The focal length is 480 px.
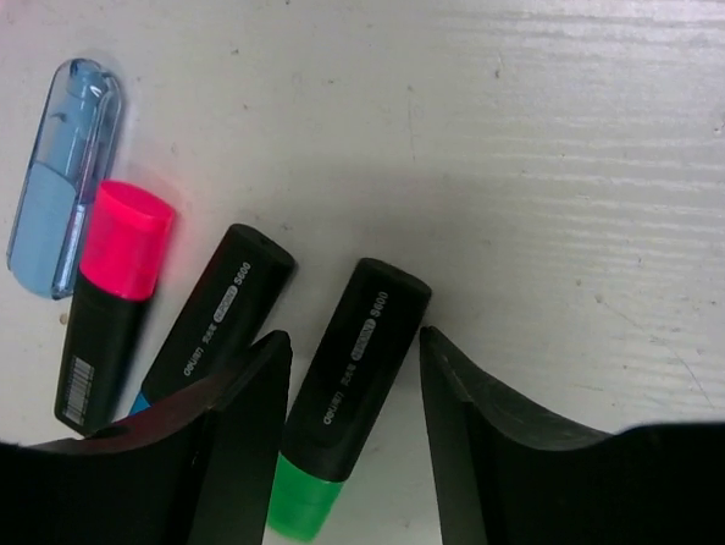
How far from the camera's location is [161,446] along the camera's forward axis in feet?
0.209

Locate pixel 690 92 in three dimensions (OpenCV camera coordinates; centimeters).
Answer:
(8.0, -4.4, 11.6)

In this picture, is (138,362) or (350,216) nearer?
(350,216)

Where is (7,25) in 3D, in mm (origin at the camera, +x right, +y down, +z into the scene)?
(-119, -83, 163)

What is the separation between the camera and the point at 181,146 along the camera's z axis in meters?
0.158

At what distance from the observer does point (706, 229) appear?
0.123 metres

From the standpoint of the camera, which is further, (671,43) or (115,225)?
(115,225)

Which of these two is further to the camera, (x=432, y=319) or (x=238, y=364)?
(x=432, y=319)

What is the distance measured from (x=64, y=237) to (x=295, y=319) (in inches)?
3.41

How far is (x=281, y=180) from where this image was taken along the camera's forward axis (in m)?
0.151

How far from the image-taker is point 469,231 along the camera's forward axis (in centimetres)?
13.9

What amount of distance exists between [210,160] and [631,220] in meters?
0.126

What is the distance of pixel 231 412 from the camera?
88 millimetres

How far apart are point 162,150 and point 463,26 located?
10.2 centimetres

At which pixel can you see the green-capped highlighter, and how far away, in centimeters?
[364, 335], 14.4 centimeters

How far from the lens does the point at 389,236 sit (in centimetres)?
14.7

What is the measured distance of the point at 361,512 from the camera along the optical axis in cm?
18.0

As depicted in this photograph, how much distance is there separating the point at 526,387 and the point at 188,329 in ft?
0.361
